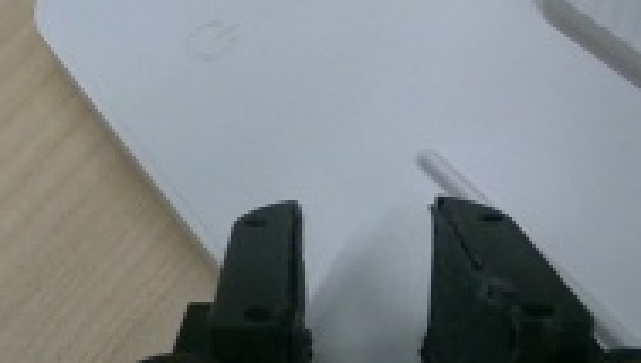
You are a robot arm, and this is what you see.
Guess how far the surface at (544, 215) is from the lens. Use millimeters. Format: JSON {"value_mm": 113}
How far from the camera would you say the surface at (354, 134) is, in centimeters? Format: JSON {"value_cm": 13.3}
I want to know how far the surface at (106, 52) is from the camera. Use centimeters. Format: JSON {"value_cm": 15.2}
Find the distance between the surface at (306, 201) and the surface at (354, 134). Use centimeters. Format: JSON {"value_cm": 1.6}
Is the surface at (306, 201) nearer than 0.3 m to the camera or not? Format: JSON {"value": true}
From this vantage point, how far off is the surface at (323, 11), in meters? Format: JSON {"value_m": 0.150}
